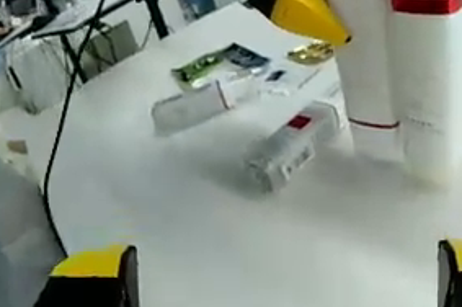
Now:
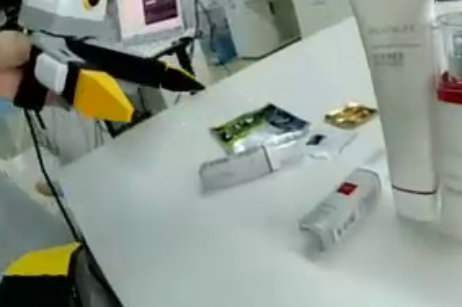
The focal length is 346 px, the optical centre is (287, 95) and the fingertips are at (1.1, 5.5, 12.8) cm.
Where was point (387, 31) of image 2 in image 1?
out of view
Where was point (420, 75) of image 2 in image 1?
out of view
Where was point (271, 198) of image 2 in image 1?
[223, 136]
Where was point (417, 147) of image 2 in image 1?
[373, 72]
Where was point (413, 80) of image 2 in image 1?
out of view
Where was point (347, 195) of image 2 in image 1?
[300, 130]
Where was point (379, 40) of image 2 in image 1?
out of view
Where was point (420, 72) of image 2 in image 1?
out of view
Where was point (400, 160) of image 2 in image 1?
[356, 89]
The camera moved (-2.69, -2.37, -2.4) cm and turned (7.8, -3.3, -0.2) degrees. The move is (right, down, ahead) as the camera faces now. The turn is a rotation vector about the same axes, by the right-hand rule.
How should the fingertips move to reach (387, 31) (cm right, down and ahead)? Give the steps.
Match in image 1: out of view, so can't triangulate
Estimated depth ≈ 21.9 cm
Right of the camera ≈ 6.6 cm
Down from the camera ≈ -4.2 cm
Offset = (right, down, depth) - fingertips = (6.6, -4.2, 21.9) - (1.1, 5.5, 12.8) = (5.5, -9.7, 9.1) cm
Is that point where the fingertips would close? no
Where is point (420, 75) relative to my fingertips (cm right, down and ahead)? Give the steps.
Match in image 1: out of view, so can't triangulate
Estimated depth ≈ 21.6 cm
Right of the camera ≈ 8.8 cm
Down from the camera ≈ -1.3 cm
Offset = (right, down, depth) - fingertips = (8.8, -1.3, 21.6) - (1.1, 5.5, 12.8) = (7.7, -6.8, 8.8) cm
Is that point where the fingertips would close? no
